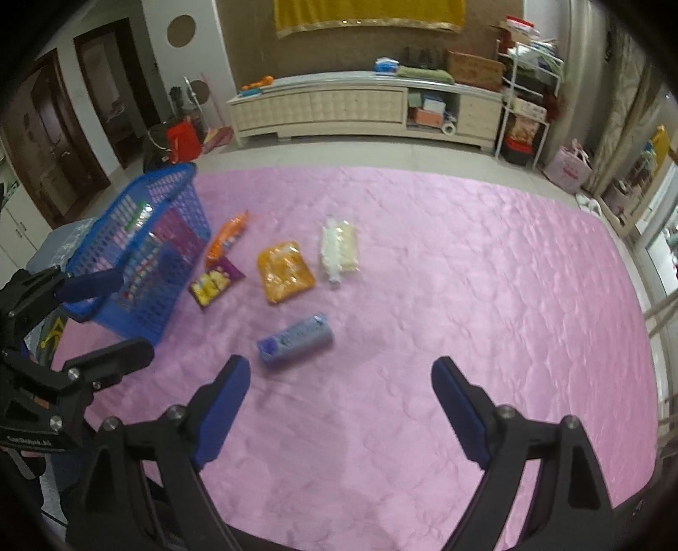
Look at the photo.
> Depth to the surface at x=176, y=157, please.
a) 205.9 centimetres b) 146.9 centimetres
b)
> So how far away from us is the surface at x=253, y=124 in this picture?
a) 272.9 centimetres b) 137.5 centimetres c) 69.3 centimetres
b)
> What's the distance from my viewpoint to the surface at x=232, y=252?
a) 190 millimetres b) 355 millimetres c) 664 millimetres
b)
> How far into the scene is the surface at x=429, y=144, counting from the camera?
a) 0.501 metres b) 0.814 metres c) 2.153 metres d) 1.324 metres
d)
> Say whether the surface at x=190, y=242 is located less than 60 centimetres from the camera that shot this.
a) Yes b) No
a)
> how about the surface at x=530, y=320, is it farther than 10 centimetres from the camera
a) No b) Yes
b)
